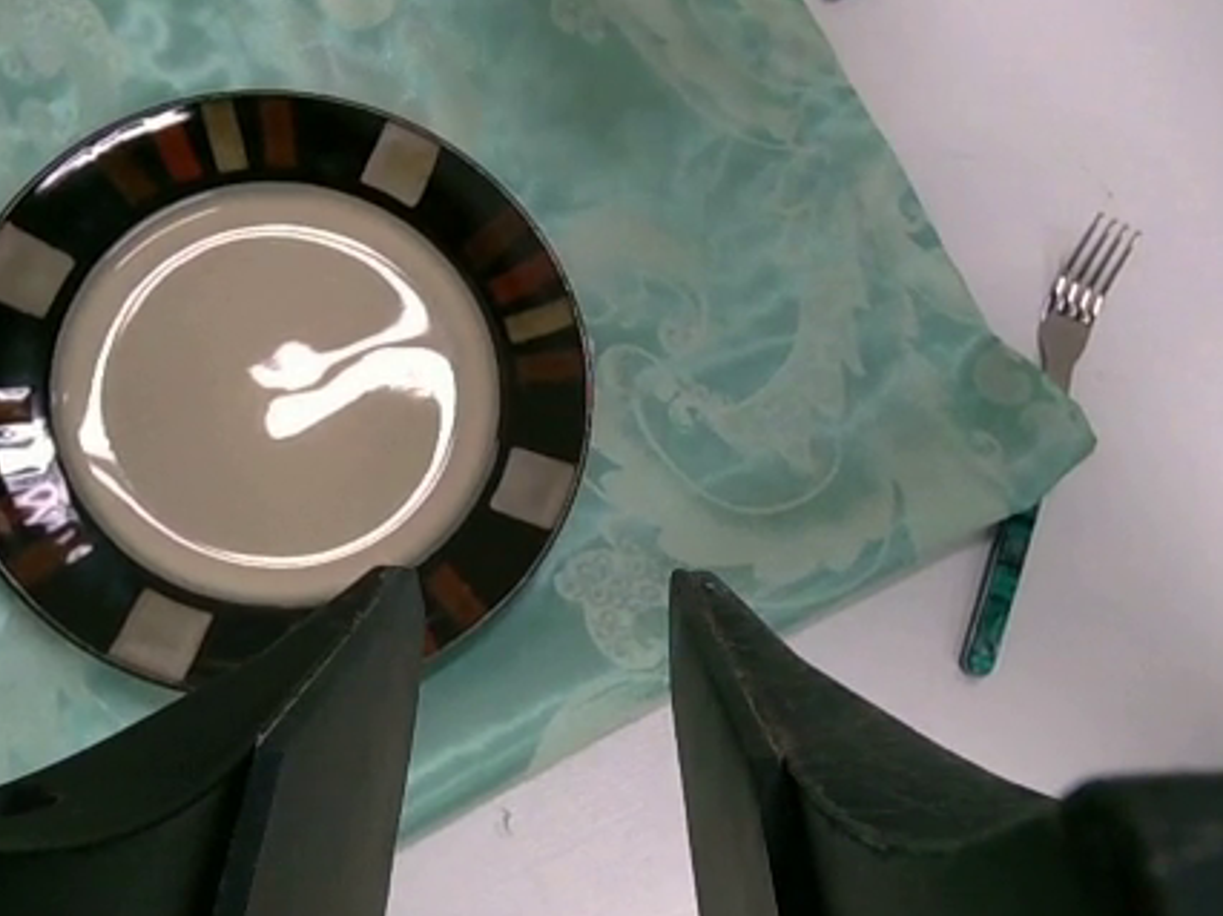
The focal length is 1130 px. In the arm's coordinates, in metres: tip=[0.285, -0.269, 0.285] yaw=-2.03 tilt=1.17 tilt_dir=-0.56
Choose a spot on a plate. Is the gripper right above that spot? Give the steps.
Plate: at (265, 348)
Going straight down, the gripper lands at: (399, 704)
Offset right in the picture ≈ -0.054 m
Offset up in the picture ≈ 0.127 m
Picture right, in the arm's axes = (cos(yaw), sin(yaw)) = (cos(-2.03), sin(-2.03)) = (-0.443, -0.896)
Picture up, in the arm's axes = (-sin(yaw), cos(yaw)) = (0.896, -0.443)
Move = offset right · picture right + offset up · picture up = -0.054 · (-0.443, -0.896) + 0.127 · (0.896, -0.443) = (0.138, -0.008) m
Goal = tip + move = (0.285, -0.269) + (0.138, -0.008) = (0.423, -0.277) m
Distance to move = √(0.138² + (-0.008)²) = 0.138 m
Lined up (within 0.02 m)? 0.138 ≥ 0.02, so no
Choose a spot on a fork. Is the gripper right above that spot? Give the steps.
Fork: at (1075, 300)
Going straight down, the gripper lands at: (399, 704)
Offset right in the picture ≈ 0.295 m
Offset up in the picture ≈ 0.180 m
Picture right, in the arm's axes = (cos(yaw), sin(yaw)) = (cos(-2.03), sin(-2.03)) = (-0.443, -0.896)
Picture up, in the arm's axes = (-sin(yaw), cos(yaw)) = (0.896, -0.443)
Move = offset right · picture right + offset up · picture up = 0.295 · (-0.443, -0.896) + 0.180 · (0.896, -0.443) = (0.031, -0.344) m
Goal = tip + move = (0.285, -0.269) + (0.031, -0.344) = (0.316, -0.613) m
Distance to move = √(0.031² + (-0.344)²) = 0.345 m
Lined up (within 0.02 m)? 0.345 ≥ 0.02, so no
